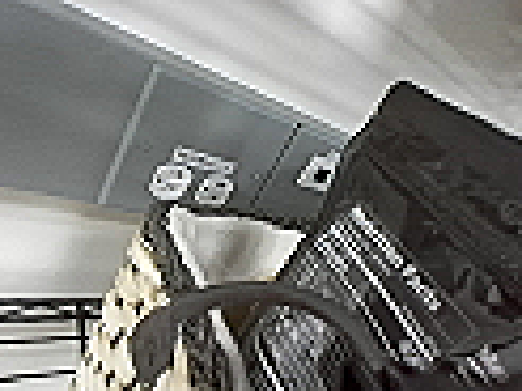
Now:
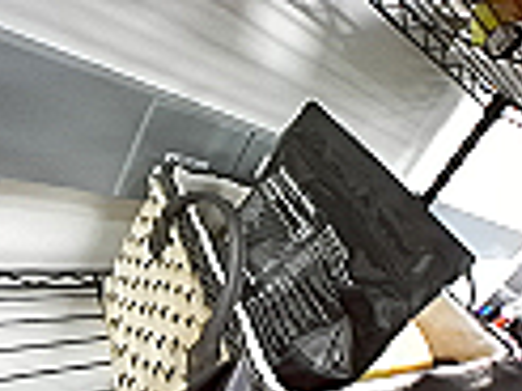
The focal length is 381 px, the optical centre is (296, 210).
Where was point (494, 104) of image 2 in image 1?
out of view
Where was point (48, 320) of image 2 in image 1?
[0, 372]
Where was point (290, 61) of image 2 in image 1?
[356, 23]
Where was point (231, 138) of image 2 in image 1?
[267, 128]
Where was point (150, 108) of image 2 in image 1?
[151, 77]
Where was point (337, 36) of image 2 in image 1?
out of view
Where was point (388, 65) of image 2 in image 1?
[486, 38]
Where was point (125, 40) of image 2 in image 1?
out of view
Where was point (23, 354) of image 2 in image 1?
out of view
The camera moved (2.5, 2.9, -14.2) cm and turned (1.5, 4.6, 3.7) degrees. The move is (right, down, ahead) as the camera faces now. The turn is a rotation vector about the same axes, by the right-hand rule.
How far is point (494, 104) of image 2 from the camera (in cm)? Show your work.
In image 1: out of view, so can't triangulate
Depth by eye ≈ 68.9 cm
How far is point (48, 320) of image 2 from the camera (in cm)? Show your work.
In image 1: (0, 372)
Lens distortion: small
With the camera's turn undone = (0, 372) rotated by (-1.5, -4.6, -3.7) degrees = (-44, 417)
Parallax in y = 417 − 320 = 97 px
Pixels from centre = 417 − 210 = 207 px
Depth = (focal length × move down − pixels from centre × move ahead) / parallax = (381 × 2.9 − 207 × (-14.2)) / 97 = (1104.9 − (-2939.4)) / 97 = 4044.3 / 97 = 41.7 cm
